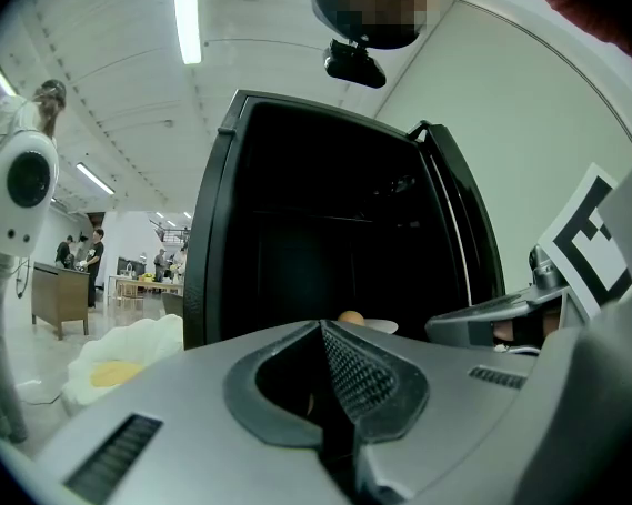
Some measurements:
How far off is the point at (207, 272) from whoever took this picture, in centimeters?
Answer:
14.9 cm
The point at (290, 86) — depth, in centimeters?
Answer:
247.0 cm
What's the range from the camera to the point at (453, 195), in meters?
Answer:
0.230 m
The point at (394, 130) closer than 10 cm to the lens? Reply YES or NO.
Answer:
NO
